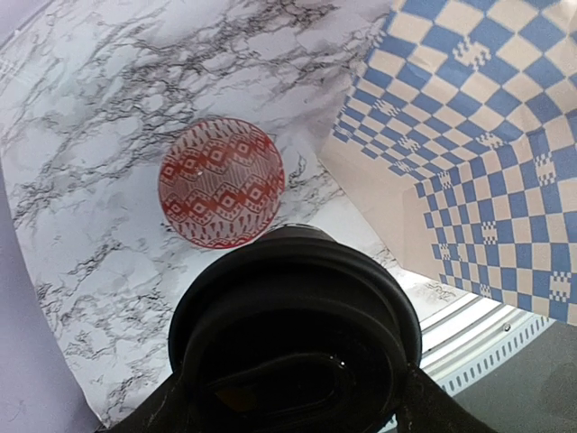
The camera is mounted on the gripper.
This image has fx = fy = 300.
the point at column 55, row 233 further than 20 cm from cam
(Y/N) Y
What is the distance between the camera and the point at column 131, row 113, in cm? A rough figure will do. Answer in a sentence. The camera is separated from the point at column 131, row 113 by 32 cm.
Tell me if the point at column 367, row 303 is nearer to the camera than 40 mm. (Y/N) N
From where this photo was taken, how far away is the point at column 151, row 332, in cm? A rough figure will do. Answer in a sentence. The point at column 151, row 332 sits 32 cm from the camera.
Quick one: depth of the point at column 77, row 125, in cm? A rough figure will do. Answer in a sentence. From the lens, the point at column 77, row 125 is about 32 cm away.
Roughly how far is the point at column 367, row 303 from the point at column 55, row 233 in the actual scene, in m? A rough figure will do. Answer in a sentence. The 3D distance between the point at column 367, row 303 and the point at column 55, row 233 comes to 0.42 m.
